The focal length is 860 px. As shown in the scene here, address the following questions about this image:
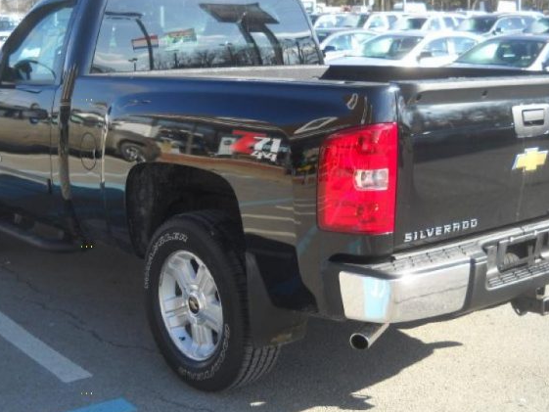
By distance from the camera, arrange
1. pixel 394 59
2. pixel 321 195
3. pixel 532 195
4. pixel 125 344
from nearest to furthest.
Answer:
pixel 321 195, pixel 532 195, pixel 125 344, pixel 394 59

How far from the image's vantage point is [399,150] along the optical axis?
3416 millimetres

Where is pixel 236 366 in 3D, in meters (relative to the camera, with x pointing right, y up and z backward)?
(-0.18, -0.74, -3.99)

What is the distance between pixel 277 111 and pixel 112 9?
188 centimetres

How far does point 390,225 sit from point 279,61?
2594 mm

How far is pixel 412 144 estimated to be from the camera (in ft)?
11.3

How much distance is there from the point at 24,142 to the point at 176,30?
3.92 feet

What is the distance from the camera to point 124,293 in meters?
5.93

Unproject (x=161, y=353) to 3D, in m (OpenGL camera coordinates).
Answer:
(-0.58, -0.76, -4.46)

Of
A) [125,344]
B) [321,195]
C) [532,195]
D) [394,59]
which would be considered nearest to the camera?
[321,195]

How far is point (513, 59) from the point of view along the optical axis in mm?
14650

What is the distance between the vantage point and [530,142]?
3.97 metres

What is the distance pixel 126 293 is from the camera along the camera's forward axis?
5.93 metres

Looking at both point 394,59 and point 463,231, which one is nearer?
point 463,231

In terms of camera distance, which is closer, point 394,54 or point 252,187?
point 252,187

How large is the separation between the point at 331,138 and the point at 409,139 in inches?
12.4

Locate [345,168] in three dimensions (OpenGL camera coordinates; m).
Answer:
(0.28, 0.15, -3.40)

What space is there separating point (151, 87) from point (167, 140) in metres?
0.33

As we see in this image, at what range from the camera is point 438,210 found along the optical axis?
143 inches

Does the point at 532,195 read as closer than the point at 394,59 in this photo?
Yes

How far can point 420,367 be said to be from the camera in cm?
459

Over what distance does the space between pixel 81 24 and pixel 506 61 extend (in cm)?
1094

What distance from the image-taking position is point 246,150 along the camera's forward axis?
3.78m
